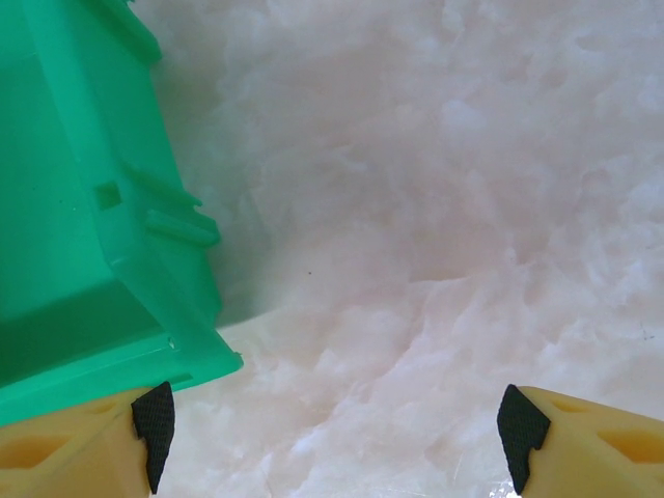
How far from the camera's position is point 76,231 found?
18.3 centimetres

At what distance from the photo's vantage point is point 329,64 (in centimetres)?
18.1

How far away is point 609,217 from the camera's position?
6.49 inches

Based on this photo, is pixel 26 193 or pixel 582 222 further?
pixel 26 193

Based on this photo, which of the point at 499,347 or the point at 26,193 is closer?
the point at 499,347

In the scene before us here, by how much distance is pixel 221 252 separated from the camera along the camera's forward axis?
0.179m

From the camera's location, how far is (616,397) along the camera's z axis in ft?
0.523

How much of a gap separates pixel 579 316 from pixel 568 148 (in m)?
0.069

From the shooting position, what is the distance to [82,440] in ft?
0.218

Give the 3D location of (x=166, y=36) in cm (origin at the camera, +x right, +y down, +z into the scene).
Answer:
(-7.8, -10.1, 18.9)

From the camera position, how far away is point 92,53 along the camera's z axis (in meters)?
0.120

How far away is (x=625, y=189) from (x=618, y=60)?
0.180ft

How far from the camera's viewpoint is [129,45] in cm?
15.8

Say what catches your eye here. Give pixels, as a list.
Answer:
- green container (83, 208)

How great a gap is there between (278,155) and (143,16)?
0.314 feet

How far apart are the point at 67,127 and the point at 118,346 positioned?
7.1cm

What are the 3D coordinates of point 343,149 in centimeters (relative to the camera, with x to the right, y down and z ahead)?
(0.5, -4.5, 17.7)
